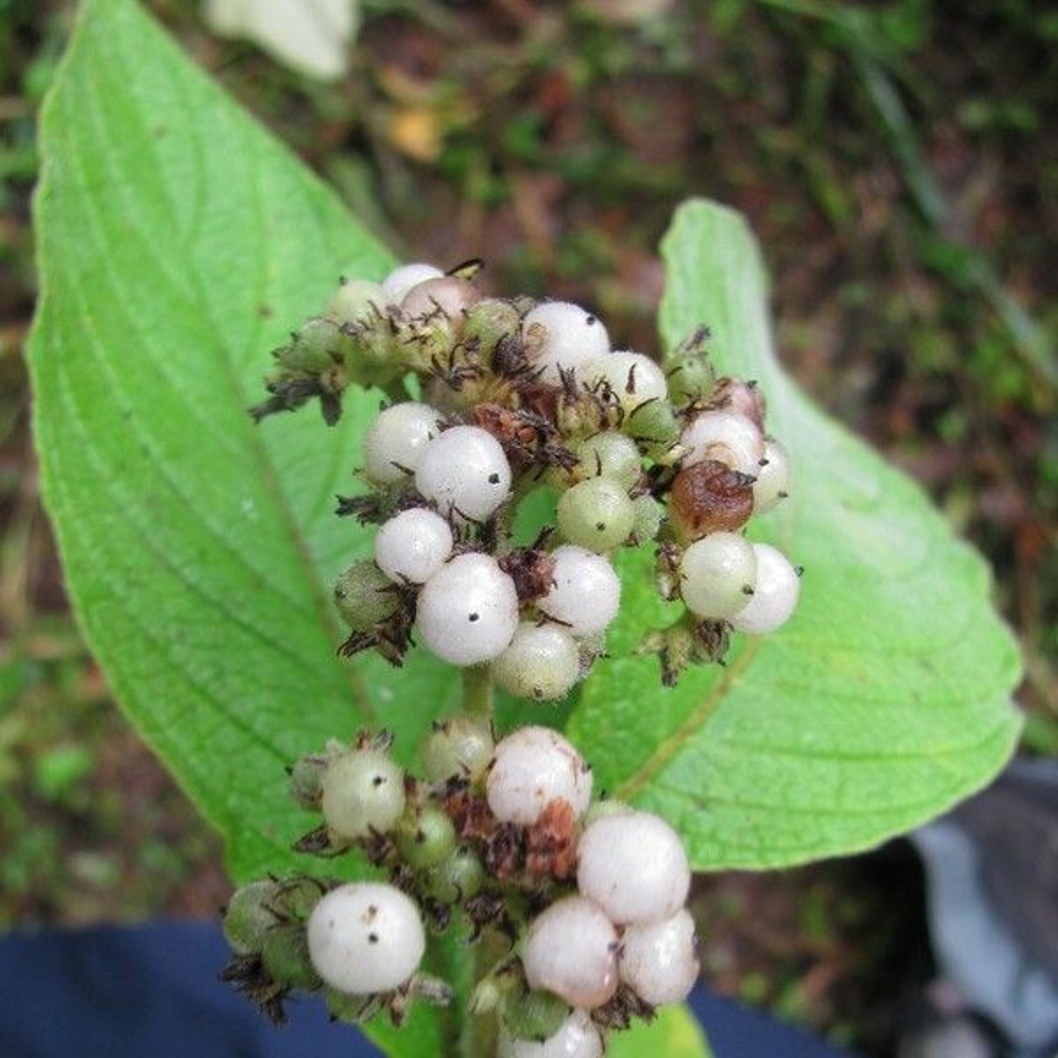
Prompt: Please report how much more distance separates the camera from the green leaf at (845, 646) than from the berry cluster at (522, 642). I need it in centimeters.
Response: approximately 3.2 cm

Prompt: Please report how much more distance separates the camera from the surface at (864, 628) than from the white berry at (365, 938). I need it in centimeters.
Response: approximately 3.8 cm

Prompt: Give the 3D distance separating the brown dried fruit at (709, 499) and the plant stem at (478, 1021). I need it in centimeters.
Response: approximately 3.1 cm

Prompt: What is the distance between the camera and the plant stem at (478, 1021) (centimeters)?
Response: approximately 11.8 cm

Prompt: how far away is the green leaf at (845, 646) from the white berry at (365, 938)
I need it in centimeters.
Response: approximately 4.7 cm

